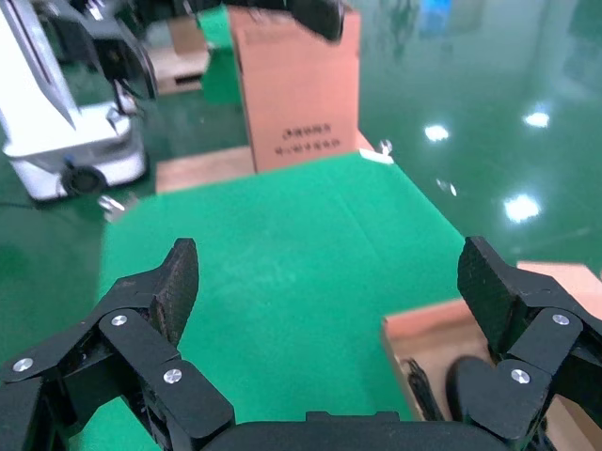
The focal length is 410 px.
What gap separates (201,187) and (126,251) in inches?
7.48

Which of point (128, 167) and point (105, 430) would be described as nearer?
point (105, 430)

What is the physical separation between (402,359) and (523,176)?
1.532 ft

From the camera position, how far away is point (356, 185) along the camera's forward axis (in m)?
0.747

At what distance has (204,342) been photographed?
1.702 feet

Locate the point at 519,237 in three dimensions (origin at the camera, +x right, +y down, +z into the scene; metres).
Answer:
(0.339, 0.018, 0.630)

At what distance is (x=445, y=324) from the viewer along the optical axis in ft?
1.655

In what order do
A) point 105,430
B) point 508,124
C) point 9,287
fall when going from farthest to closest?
point 508,124, point 9,287, point 105,430

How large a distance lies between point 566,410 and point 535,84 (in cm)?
89.7

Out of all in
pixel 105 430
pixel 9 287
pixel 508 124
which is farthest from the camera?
pixel 508 124

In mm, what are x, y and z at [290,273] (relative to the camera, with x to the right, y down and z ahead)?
(-16, 70, 597)

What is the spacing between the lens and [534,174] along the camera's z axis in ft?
2.452

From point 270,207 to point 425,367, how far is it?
14.64 inches

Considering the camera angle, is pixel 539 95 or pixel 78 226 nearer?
pixel 78 226

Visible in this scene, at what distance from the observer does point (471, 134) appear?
872mm

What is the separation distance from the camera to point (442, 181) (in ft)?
2.462

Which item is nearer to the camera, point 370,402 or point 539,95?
point 370,402

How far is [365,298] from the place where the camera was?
55.5 cm

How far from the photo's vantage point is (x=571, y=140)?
82.7 cm

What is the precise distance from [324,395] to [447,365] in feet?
0.480

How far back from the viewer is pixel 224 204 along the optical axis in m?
0.730

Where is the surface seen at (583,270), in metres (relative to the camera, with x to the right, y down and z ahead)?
(0.398, 0.063, 0.568)

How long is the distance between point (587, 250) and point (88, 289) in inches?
29.31
